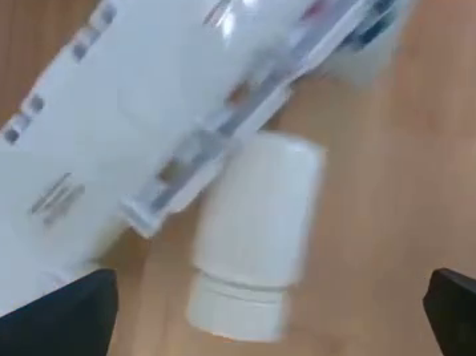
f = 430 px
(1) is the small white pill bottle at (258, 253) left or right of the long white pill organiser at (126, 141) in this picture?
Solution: right
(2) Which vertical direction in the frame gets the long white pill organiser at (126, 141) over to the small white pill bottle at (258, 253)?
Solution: down
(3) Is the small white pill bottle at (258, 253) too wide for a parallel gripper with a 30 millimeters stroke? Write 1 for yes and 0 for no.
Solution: 1
